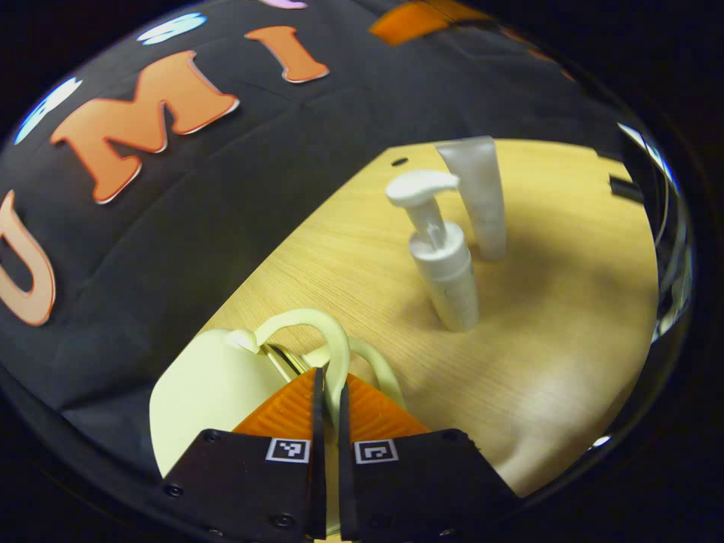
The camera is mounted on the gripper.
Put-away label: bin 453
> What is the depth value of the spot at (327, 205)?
66.4 centimeters
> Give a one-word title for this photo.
Gripping
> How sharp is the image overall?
Slightly soft and blurry
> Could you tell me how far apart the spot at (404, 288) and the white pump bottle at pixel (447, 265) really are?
16.4 centimeters
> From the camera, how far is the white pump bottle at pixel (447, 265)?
16.8 centimeters
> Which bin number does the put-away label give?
The label gives bin 453.
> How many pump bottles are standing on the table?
There is one pump bottle on the table.
